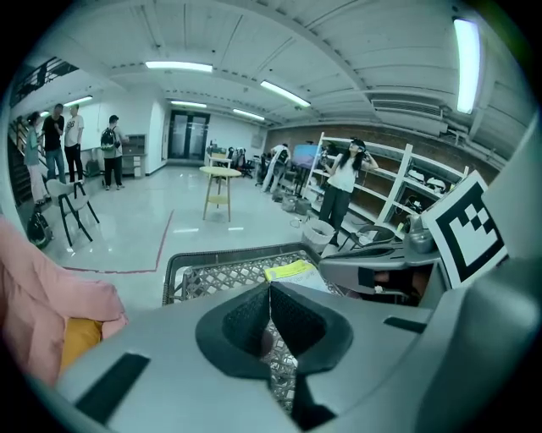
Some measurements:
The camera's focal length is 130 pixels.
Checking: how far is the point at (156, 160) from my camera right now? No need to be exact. Around 3.5 m.
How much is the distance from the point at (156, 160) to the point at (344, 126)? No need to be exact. Around 6.2 m.
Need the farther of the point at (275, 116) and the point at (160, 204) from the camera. The point at (275, 116).
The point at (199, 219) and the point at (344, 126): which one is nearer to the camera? The point at (199, 219).
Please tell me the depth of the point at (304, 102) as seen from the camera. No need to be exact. Around 2.3 m.
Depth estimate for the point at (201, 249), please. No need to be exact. Around 1.3 m.
